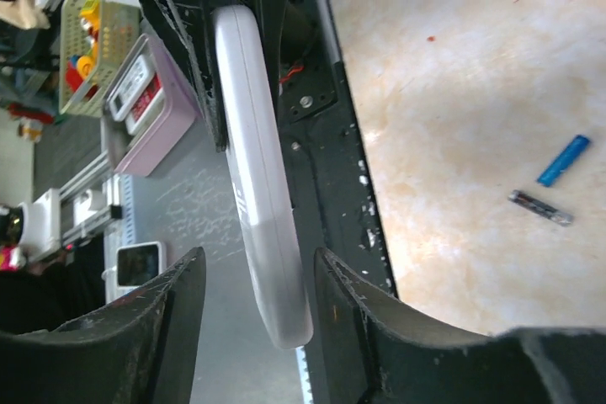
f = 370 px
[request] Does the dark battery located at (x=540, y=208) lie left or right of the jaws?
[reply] Hmm, right.
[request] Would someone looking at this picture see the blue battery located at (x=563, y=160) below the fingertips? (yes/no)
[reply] No.
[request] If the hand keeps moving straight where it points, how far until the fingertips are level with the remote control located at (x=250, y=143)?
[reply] I'd say 1.9 cm.
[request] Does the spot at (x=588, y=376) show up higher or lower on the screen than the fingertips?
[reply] The spot at (x=588, y=376) is lower in the photo.
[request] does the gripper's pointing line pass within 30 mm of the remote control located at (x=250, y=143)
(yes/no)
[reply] no
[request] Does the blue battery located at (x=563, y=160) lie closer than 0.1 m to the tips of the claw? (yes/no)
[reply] no
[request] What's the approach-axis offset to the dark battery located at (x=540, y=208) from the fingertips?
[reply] About 9.4 cm.
